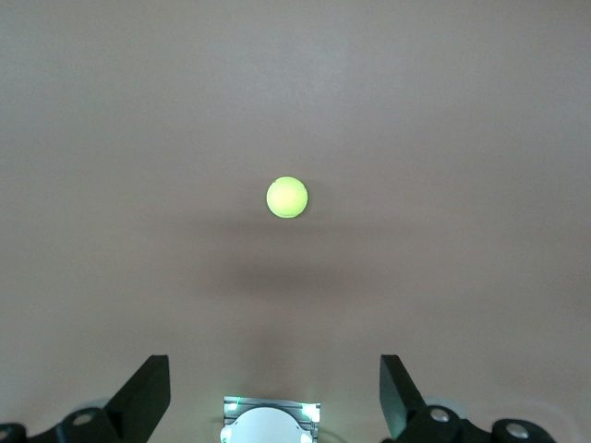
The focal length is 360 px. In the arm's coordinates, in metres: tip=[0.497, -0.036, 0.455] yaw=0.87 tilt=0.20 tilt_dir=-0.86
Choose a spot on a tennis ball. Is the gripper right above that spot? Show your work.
Tennis ball: at (286, 194)
Going straight down, the gripper lands at: (299, 191)
Gap right in the picture ≈ -0.019 m
Gap up in the picture ≈ -0.003 m
Picture right, in the arm's axes = (cos(yaw), sin(yaw)) = (cos(0.87), sin(0.87)) = (0.645, 0.764)
Picture up, in the arm's axes = (-sin(yaw), cos(yaw)) = (-0.764, 0.645)
Move = gap right × picture right + gap up × picture up = -0.019 × (0.645, 0.764) + (-0.003) × (-0.764, 0.645) = (-0.010, -0.016) m
Target = tip + move = (0.497, -0.036) + (-0.010, -0.016) = (0.487, -0.052) m
Distance to move = √((-0.010)² + (-0.016)²) = 0.019 m
Lined up (within 0.02 m)? 0.019 < 0.02, so yes
